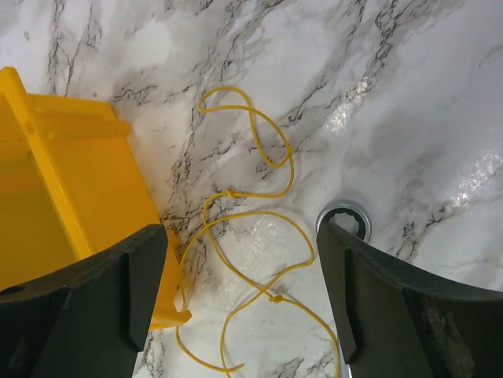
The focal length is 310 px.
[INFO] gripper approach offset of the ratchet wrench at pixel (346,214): 1.1 in.
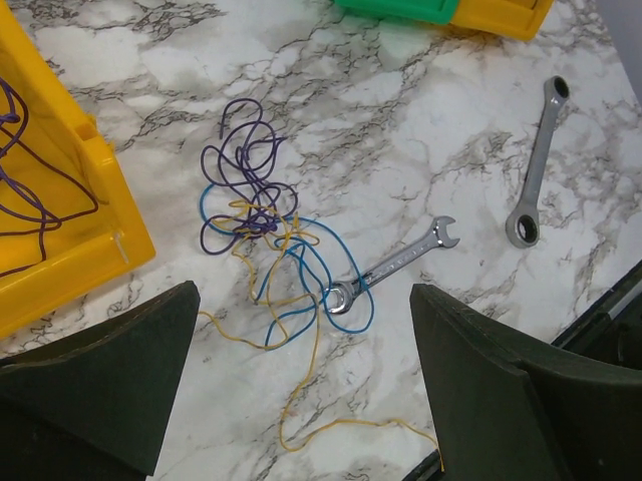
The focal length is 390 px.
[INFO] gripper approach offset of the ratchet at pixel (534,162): 10.0 in.
